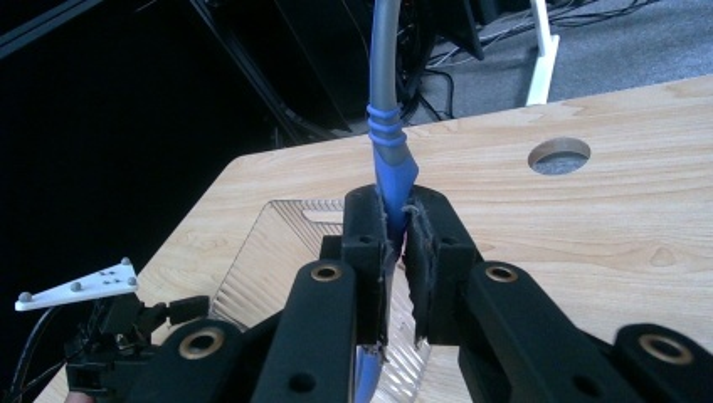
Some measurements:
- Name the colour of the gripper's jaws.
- Black
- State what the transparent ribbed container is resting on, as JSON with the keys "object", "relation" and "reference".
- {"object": "transparent ribbed container", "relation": "on", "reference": "light wooden table"}
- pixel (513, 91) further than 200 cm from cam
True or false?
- false
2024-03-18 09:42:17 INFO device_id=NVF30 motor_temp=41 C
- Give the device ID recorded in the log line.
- NVF30
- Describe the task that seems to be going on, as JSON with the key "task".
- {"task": "holding a long, slim object in the gripper above a clear container"}
